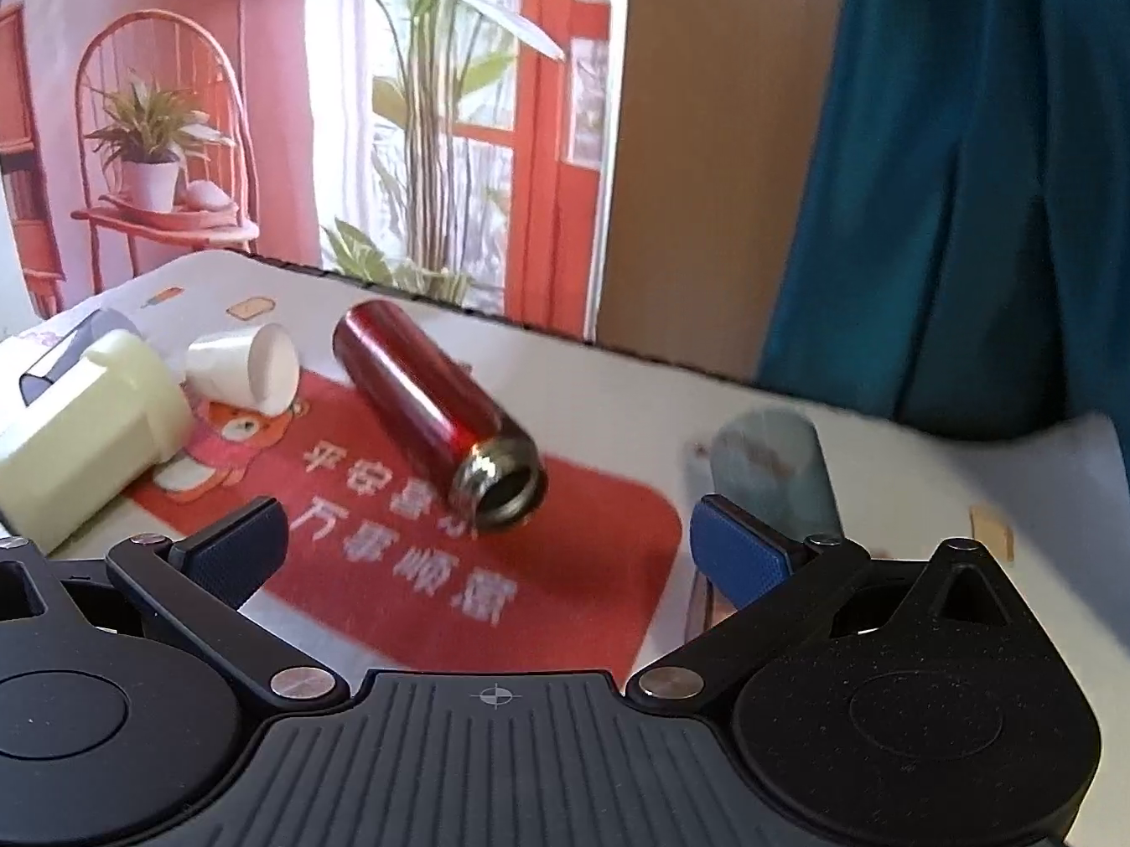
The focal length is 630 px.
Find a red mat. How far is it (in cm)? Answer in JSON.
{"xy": [452, 572], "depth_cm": 31.3}
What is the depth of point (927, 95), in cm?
29.8
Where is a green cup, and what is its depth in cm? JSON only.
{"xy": [87, 438], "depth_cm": 29.5}
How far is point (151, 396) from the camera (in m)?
0.329
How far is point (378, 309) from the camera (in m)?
0.447
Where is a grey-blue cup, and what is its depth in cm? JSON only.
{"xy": [774, 463], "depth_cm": 30.5}
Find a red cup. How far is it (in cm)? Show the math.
Location: (435, 413)
Edges: (402, 450), (474, 378)
Span in the image = √((474 − 402)² + (450 − 378)²) = 102 px
True span ≈ 6.1 cm
Distance from the camera = focal length × true span ÷ span in the image = 630 × 6.1 ÷ 102 = 37.7 cm
